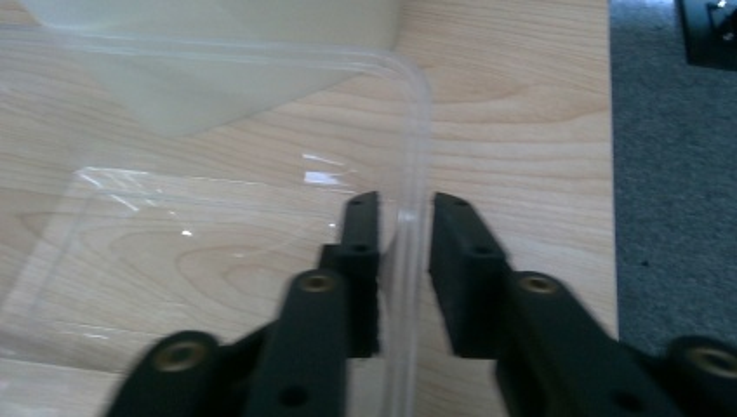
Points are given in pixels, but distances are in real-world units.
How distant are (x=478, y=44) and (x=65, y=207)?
22.0 cm

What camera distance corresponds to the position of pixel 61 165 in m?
0.18

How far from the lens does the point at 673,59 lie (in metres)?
0.99

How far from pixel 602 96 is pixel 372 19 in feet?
0.40

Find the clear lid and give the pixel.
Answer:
[216,216]

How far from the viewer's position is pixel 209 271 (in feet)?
0.50

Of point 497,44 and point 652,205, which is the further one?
point 652,205

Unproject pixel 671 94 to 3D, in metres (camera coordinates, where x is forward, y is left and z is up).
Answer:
(0.945, -0.771, 0.291)

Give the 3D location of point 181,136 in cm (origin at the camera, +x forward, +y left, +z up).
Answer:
(18.3, 9.0, 3.6)

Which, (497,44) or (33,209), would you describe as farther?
(497,44)

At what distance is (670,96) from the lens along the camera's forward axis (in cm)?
94.4

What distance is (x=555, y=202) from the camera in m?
0.16

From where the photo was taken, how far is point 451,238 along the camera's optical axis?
8.6 centimetres

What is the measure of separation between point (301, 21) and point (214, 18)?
0.04 m

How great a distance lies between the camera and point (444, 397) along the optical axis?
0.418ft

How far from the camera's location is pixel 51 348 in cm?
14.2

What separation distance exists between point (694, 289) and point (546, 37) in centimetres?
80.1

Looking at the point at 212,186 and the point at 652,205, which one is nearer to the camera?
the point at 212,186
